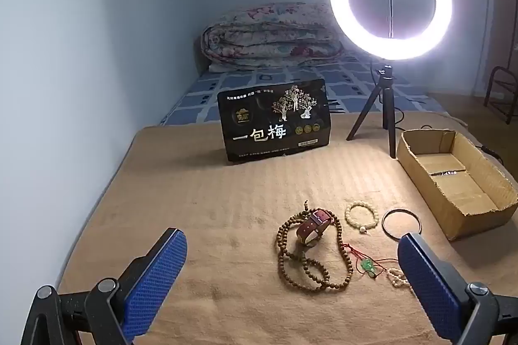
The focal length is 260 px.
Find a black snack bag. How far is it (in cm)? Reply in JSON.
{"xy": [278, 119], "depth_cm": 53.6}
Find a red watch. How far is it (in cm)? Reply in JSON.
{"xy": [319, 219], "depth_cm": 33.9}
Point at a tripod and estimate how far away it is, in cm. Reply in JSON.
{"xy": [384, 86], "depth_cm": 52.6}
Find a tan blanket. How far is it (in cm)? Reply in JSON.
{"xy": [229, 329], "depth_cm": 25.8}
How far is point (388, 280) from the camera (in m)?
0.306
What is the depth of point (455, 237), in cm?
33.2
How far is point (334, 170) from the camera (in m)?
0.515
